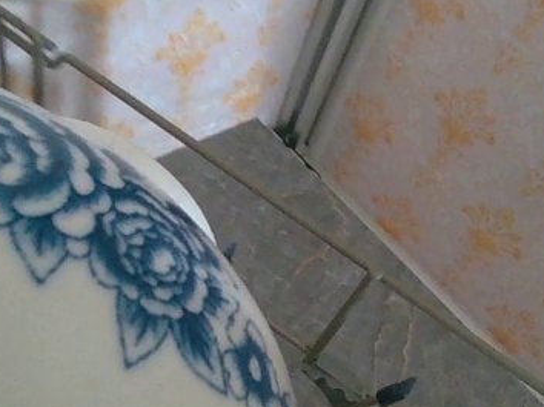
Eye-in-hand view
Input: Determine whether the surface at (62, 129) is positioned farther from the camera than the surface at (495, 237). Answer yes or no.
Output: no
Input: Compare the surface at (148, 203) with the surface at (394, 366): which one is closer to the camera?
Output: The nearer one is the surface at (148, 203).
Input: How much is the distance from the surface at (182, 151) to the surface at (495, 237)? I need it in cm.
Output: Close to 26.3 cm.
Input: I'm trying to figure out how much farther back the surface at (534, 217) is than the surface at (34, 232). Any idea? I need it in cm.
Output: Roughly 39.6 cm farther from the camera.
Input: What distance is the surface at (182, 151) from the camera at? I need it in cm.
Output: I'd say 49.3 cm.
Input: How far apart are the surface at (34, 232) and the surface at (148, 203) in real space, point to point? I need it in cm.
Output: It's about 1.7 cm.
